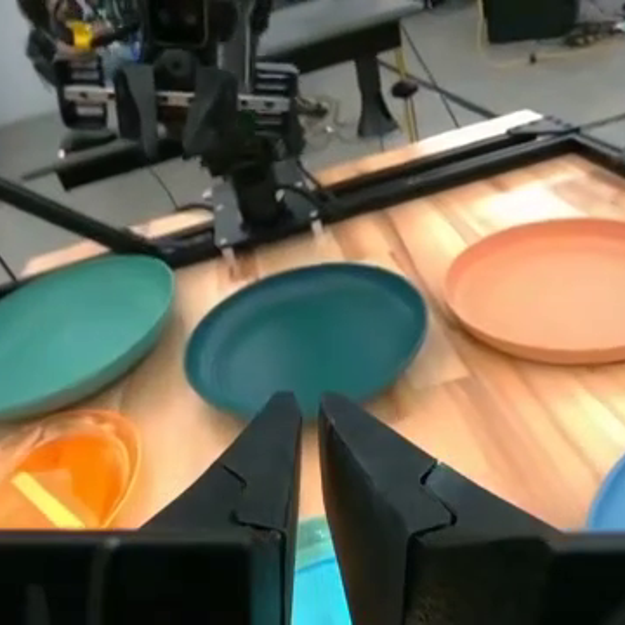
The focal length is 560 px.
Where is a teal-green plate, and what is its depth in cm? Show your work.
Location: (318, 330)
Edges: (189, 382), (422, 302)
Size in pixels = sqrt((422 - 189)^2 + (382 - 302)^2) = 246 px
True size ≈ 19.8 cm
Distance = focal length * true size / size in pixels = 560 * 19.8 / 246 = 45.1 cm
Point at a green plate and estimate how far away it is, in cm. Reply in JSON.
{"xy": [63, 335], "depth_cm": 59.7}
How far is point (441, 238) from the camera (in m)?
0.570
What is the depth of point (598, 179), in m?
0.584
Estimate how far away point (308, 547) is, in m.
0.331
